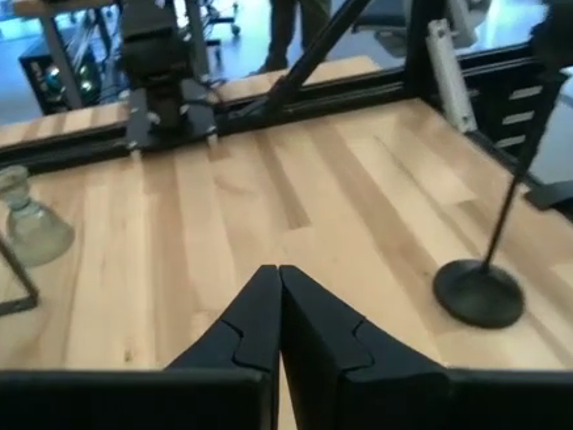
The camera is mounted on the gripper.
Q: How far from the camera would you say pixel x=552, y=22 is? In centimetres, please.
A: Somewhere near 23.5cm.
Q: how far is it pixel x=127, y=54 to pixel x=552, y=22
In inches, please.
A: roughly 17.3in
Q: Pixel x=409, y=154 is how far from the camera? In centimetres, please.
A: About 54.9cm.
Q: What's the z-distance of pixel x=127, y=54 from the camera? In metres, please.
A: Estimated at 0.503m.
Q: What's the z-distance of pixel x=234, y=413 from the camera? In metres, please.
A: Close to 0.035m.
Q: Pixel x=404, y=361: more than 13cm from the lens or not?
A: no
